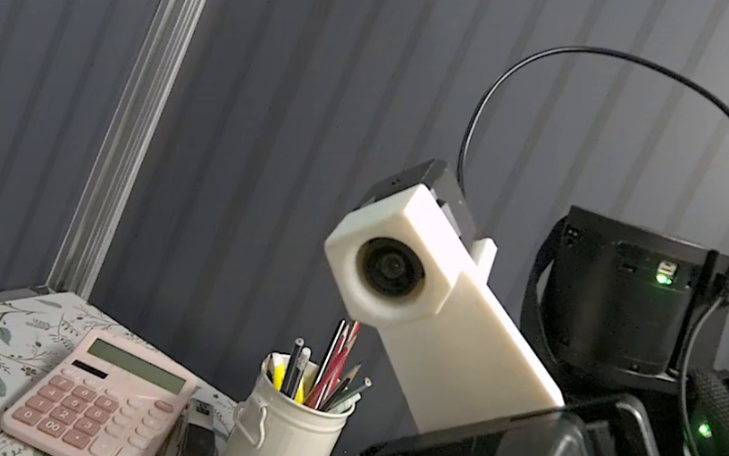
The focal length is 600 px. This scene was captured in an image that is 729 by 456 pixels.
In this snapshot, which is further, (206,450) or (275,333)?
(275,333)

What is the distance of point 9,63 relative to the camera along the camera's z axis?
0.604 meters

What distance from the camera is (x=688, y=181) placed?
2.070 feet

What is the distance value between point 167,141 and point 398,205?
668 mm

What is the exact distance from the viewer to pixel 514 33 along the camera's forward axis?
2.208 ft

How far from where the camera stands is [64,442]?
499mm

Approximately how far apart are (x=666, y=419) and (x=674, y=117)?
19.08 inches

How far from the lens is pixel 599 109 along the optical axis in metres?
0.652

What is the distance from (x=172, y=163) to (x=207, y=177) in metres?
0.052

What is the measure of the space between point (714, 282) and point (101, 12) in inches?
26.01

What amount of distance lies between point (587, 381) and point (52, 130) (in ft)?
2.120

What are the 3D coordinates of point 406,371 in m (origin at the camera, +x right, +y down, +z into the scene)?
(0.015, 0.045, 0.200)

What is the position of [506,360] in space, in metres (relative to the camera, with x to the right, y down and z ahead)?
(0.045, 0.039, 0.188)

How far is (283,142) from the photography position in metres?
0.745

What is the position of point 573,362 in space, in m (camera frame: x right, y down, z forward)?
(0.084, 0.050, 0.237)

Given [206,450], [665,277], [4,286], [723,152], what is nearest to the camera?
[665,277]

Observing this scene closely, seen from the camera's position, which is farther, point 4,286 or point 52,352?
point 4,286

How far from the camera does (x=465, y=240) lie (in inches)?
7.42

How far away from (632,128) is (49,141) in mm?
644

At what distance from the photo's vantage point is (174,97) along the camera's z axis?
78.1cm

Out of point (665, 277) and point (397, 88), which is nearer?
point (665, 277)

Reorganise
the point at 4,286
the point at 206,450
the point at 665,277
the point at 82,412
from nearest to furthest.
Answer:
the point at 665,277, the point at 206,450, the point at 82,412, the point at 4,286

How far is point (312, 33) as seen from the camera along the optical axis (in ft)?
2.404
